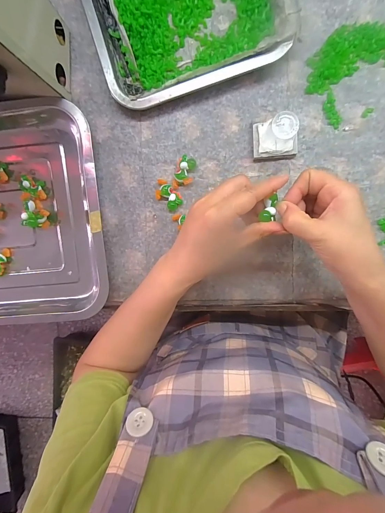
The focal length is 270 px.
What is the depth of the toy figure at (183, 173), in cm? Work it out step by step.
Opposite edges: (186, 154), (176, 188)
Real span ≈ 4.2 cm
Apparent span = √((186 - 176)² + (188 - 154)²) = 35 px
Depth = focal length · real span / apparent span = 270 · 4.2 / 35 = 32.4 cm
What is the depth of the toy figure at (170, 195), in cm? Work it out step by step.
Opposite edges: (157, 180), (182, 205)
Real span ≈ 4.3 cm
Apparent span = √((182 - 157)² + (205 - 180)²) = 35 px
Depth = focal length · real span / apparent span = 270 · 4.3 / 35 = 33.2 cm
